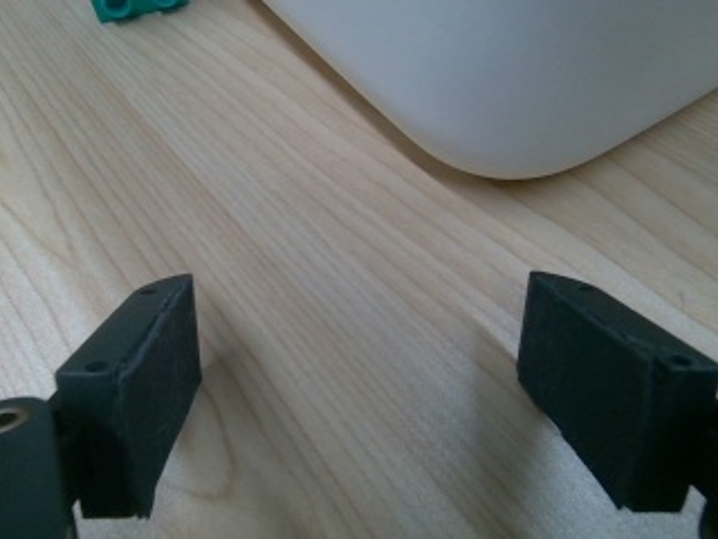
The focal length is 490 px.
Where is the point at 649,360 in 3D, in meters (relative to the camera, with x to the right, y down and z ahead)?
(0.036, 0.011, 0.064)

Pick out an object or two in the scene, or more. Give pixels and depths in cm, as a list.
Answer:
- bin (537,68): 10.2 cm

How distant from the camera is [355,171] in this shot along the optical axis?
13.4cm

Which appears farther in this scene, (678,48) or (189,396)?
(678,48)

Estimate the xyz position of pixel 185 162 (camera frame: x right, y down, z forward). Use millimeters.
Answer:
(-48, -30, 132)

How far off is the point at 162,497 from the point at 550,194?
0.387 ft

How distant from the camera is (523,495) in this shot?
0.096 m

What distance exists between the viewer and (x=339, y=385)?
0.342ft

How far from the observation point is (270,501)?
0.301ft

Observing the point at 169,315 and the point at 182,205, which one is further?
the point at 182,205

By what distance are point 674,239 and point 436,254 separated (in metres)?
0.061

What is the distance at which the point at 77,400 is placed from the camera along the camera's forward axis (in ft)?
0.190

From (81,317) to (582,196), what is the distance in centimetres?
13.0

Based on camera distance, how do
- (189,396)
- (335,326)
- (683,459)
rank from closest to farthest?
1. (683,459)
2. (189,396)
3. (335,326)

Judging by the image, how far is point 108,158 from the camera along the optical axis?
131mm

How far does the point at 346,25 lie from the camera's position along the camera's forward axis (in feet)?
0.417

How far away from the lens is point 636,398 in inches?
2.56

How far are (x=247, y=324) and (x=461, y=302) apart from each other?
0.163ft
